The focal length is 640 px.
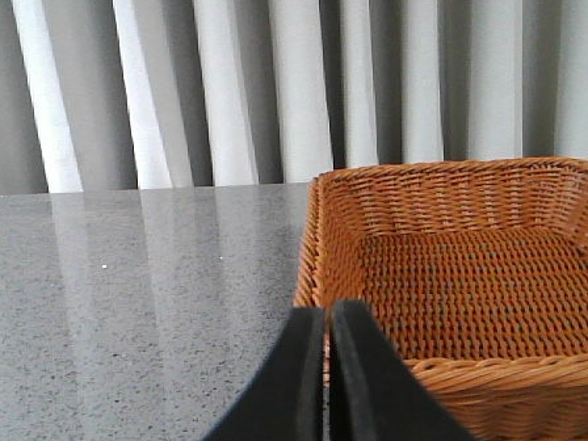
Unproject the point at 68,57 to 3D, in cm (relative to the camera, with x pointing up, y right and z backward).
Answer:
(19.1, -26.1, -76.4)

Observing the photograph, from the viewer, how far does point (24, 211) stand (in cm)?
75.6

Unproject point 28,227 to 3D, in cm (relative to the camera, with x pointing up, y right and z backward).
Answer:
(-0.7, -27.5, -69.5)

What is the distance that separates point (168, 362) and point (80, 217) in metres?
0.36

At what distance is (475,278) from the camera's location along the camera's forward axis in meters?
0.46

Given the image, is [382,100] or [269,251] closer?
[269,251]

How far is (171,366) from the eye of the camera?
40.4 centimetres

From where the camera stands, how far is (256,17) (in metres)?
0.76

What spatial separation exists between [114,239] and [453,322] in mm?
364

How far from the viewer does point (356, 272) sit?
46.7cm

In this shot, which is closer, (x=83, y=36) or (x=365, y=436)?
(x=365, y=436)

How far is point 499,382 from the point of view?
0.26 metres

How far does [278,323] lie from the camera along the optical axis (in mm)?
442

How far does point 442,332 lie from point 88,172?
562 mm

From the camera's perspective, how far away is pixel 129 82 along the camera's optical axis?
771 millimetres

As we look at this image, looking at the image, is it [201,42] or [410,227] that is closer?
[410,227]

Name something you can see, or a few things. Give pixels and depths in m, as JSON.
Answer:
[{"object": "brown wicker basket", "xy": [547, 194], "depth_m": 0.542}]

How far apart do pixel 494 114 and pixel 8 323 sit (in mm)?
554
